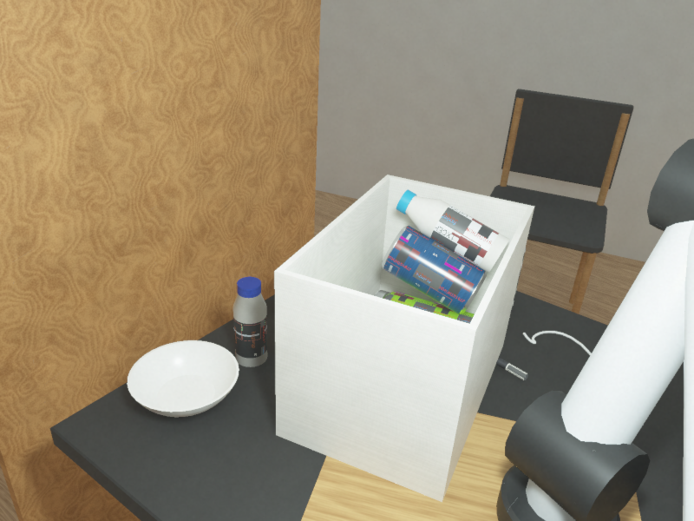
So how far away from us is the bottle at (454, 229) in this picture?
73.8 cm
What's the z-distance of the can at (434, 269) from the camera?
74.1 cm
Need depth of the spot at (528, 380) from the camera.
79.7 cm
